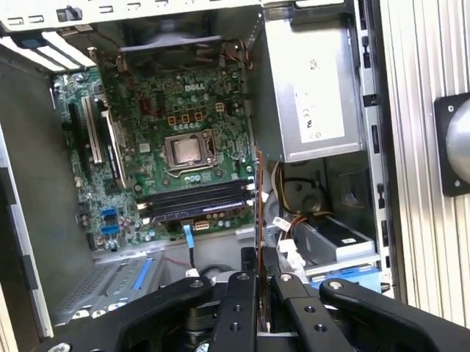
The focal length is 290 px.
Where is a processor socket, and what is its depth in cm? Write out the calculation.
Position in the image: (189, 150)
Edge pixels: (166, 154), (214, 147)
Size in pixels = sqrt((214 - 166)**2 + (154 - 147)**2) = 49 px
Real size ~ 6.6 cm
Depth = focal length * real size / size in pixels = 290 * 6.6 / 49 = 39.1 cm
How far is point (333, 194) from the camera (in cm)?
41.3
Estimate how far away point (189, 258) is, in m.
0.41
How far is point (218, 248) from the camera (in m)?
0.44
